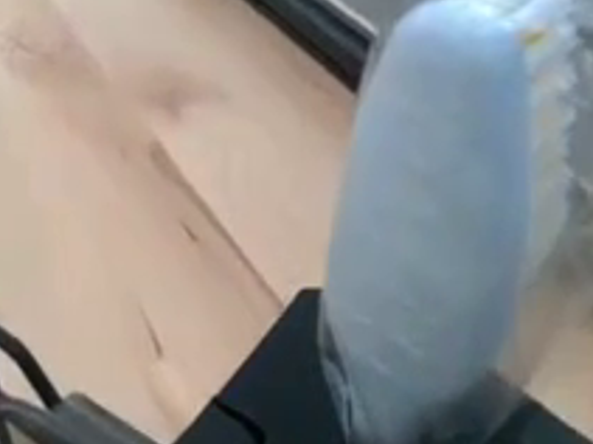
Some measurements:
Which is closer to the camera if you compare the wrapped white toothbrush at [445, 237] and the spot at pixel [214, 102]? Use a full sentence.

Between the wrapped white toothbrush at [445, 237] and the spot at pixel [214, 102], the lens is nearest to the wrapped white toothbrush at [445, 237].

What's the z-distance of the spot at pixel [459, 304] from the camera? Use a full sentence.

From the viewpoint of this photo, the spot at pixel [459, 304] is 7.4 cm away.

the depth at the spot at pixel [518, 147]? Use a full sentence.

The spot at pixel [518, 147] has a depth from the camera of 7.2 cm.

Report the depth difference of the spot at pixel [37, 425] with respect to the spot at pixel [234, 436]. Use a full sentence.

The extra depth of the spot at pixel [37, 425] over the spot at pixel [234, 436] is 8.9 cm.

